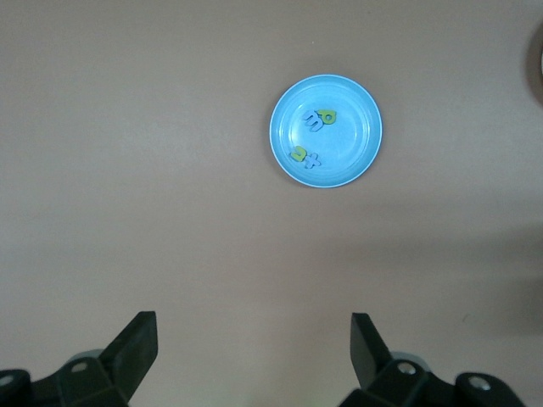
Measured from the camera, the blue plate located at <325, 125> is 600 mm away.
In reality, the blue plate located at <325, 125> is 198 mm wide.
